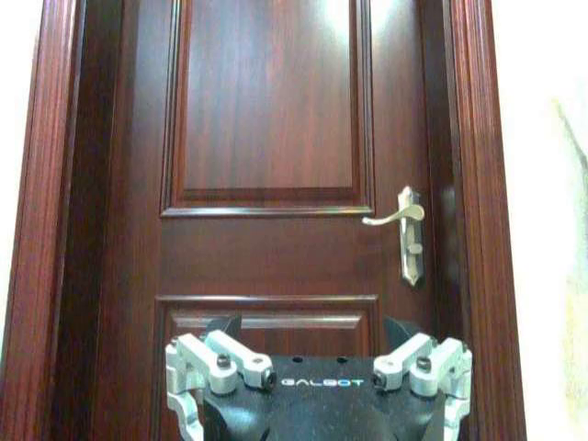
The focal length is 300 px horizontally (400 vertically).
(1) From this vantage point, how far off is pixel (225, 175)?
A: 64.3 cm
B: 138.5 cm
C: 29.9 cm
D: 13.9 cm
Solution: A: 64.3 cm
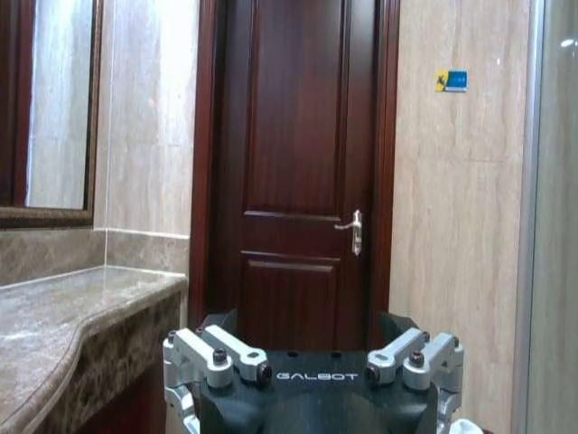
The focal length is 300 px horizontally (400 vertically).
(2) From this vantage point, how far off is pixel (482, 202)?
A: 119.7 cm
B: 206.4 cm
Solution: A: 119.7 cm
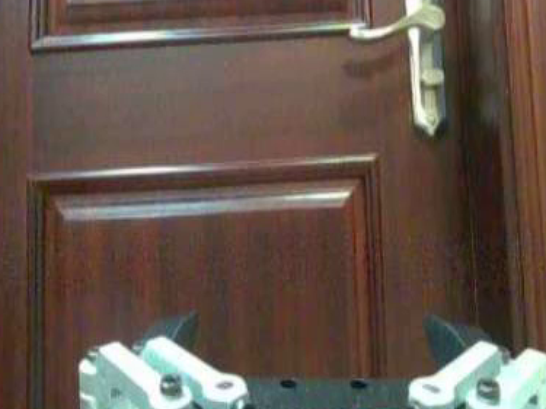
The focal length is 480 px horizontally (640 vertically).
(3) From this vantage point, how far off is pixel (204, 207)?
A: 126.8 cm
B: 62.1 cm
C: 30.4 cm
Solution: B: 62.1 cm
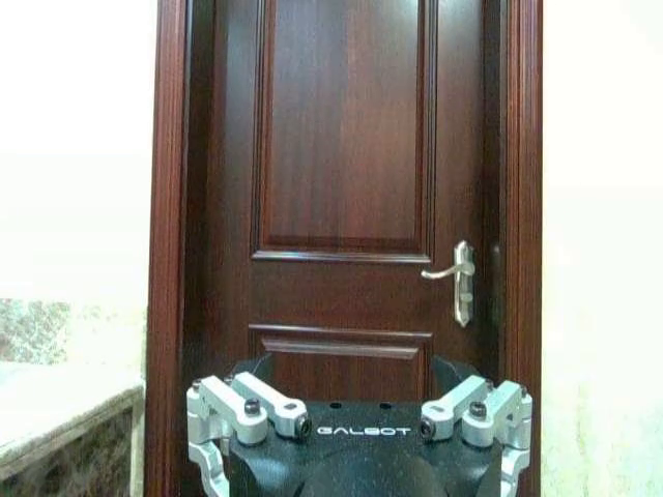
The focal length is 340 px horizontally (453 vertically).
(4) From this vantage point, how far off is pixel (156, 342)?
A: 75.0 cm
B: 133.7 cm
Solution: A: 75.0 cm
